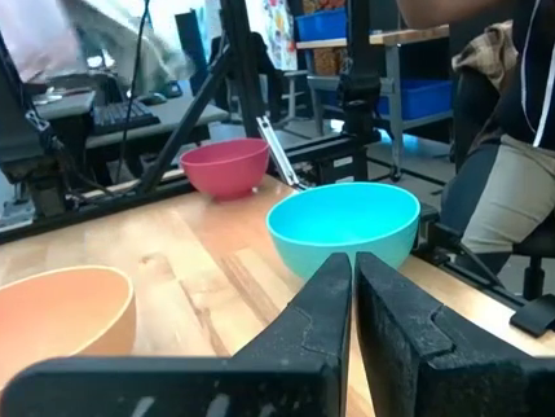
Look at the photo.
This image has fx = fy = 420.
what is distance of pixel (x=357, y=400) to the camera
11.0 inches
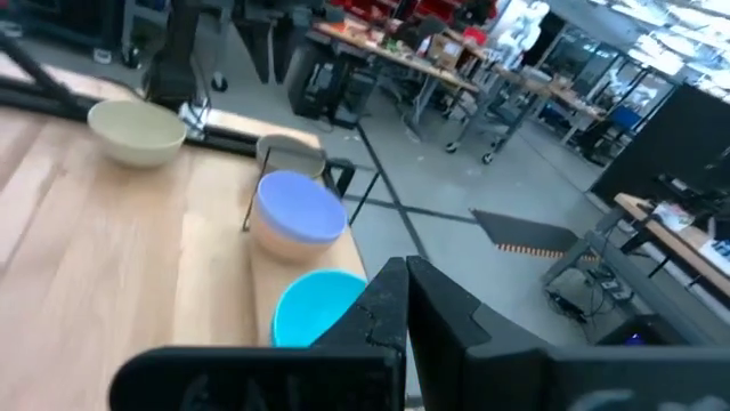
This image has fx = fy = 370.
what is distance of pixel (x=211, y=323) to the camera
19.9 inches
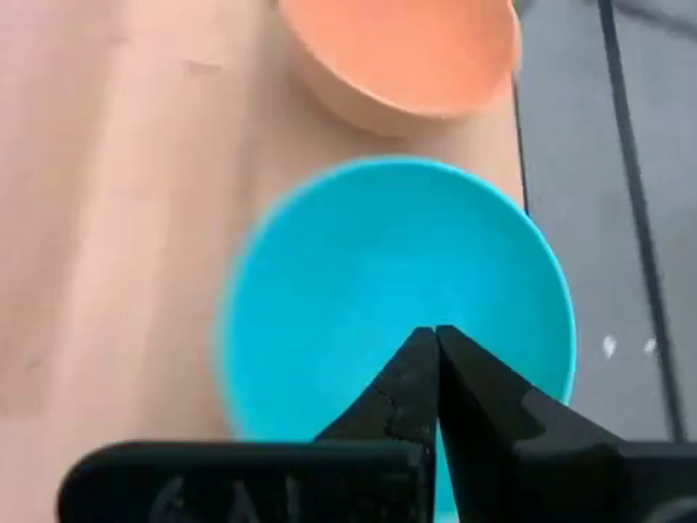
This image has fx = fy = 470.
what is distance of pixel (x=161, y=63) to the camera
13.6 inches
